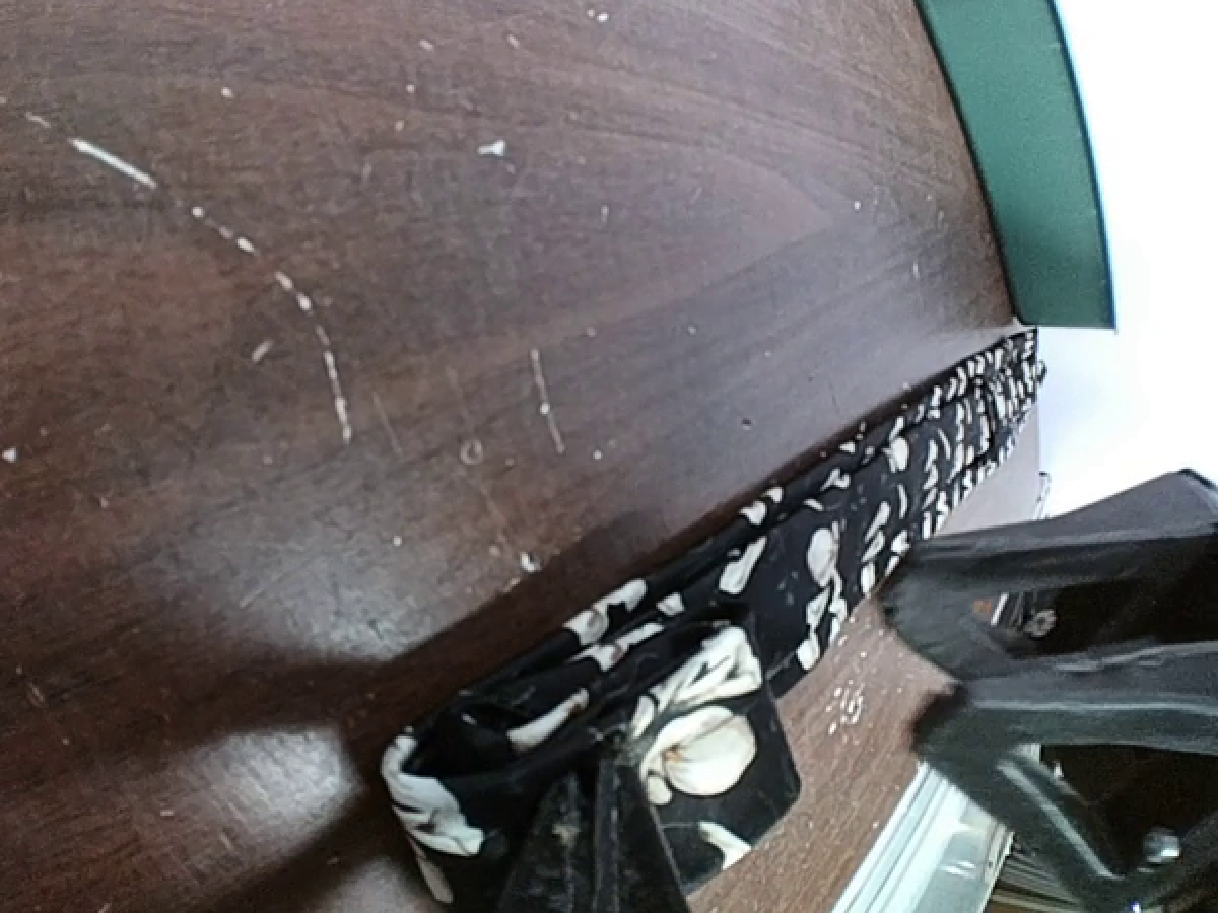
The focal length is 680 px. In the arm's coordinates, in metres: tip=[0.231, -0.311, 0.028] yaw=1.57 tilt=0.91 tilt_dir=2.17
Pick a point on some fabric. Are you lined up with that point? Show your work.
Fabric: at (612, 769)
Going straight down, the gripper lands at: (502, 753)
Error right in the picture ≈ -0.003 m
Error up in the picture ≈ 0.007 m (measured parallel to the ground, though from here the point appears below the landing spot)
Picture right, in the arm's axes = (cos(yaw), sin(yaw)) = (cos(1.57), sin(1.57)) = (0.001, 1.000)
Picture up, in the arm's axes = (-sin(yaw), cos(yaw)) = (-1.000, 0.001)
Move = error right × picture right + error up × picture up = -0.003 × (0.001, 1.000) + 0.007 × (-1.000, 0.001) = (-0.007, -0.003) m
Goal = tip + move = (0.231, -0.311) + (-0.007, -0.003) = (0.224, -0.314) m
Distance to move = √((-0.007)² + (-0.003)²) = 0.008 m
Lined up (within 0.02 m)? 0.008 < 0.02, so yes
